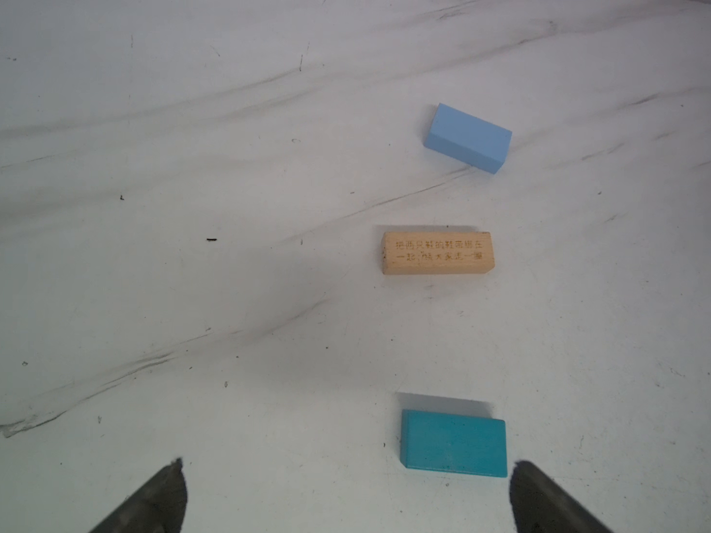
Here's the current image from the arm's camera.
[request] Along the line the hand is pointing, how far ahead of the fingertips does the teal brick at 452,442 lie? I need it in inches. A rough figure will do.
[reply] Something like 3 inches.
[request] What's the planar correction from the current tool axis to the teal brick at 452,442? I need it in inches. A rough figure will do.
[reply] Move the gripper 3 inches to the right and 3 inches down.
